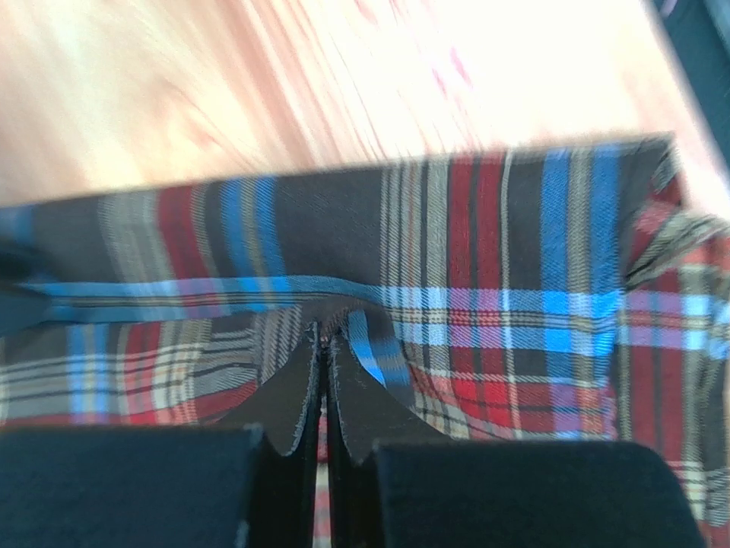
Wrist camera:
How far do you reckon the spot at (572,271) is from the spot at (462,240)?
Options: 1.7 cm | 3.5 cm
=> 3.5 cm
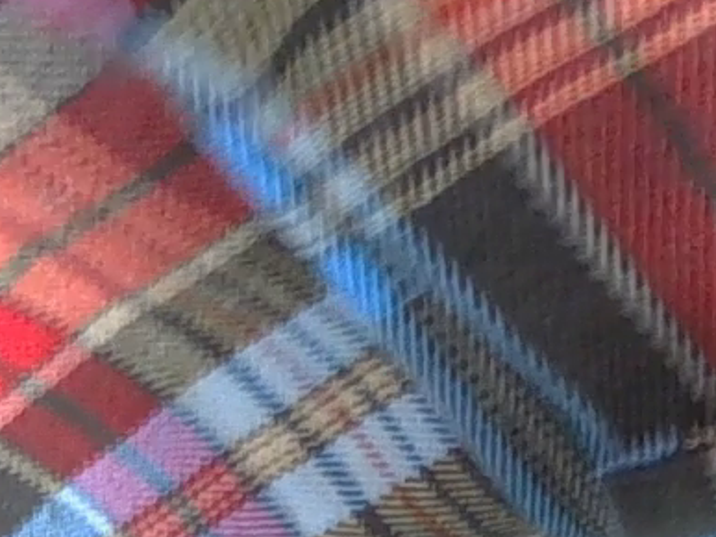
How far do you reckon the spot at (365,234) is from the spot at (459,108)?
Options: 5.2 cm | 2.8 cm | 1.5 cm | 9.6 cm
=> 1.5 cm
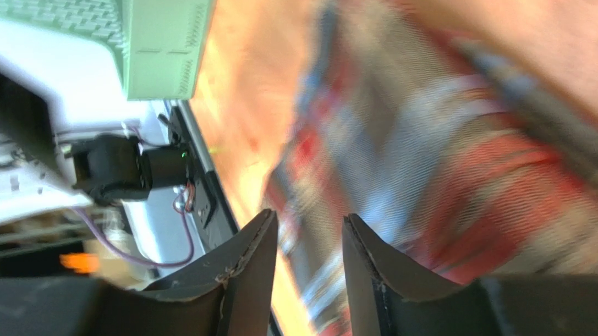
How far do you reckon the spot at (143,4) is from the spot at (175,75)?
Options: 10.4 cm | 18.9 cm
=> 10.4 cm
